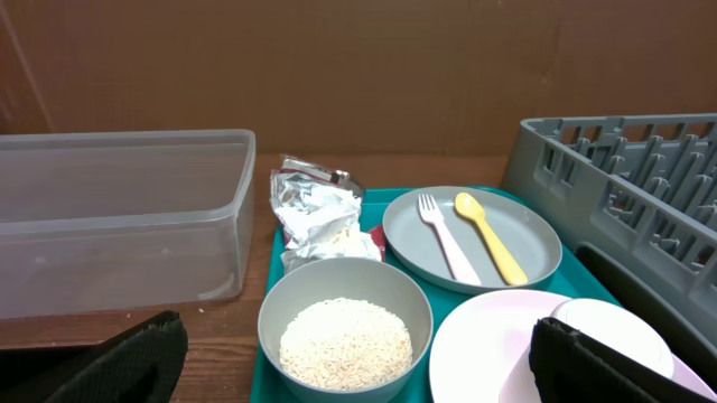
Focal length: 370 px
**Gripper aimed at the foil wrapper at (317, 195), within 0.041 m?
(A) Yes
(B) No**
B

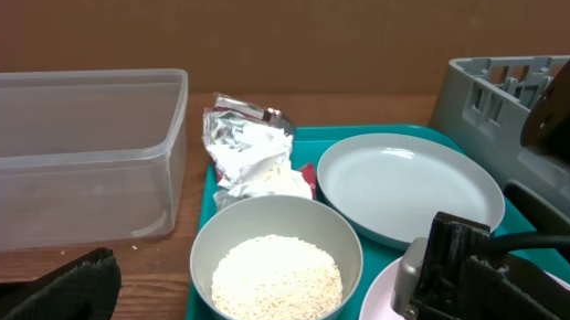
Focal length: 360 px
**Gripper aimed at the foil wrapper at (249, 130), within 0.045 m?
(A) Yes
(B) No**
B

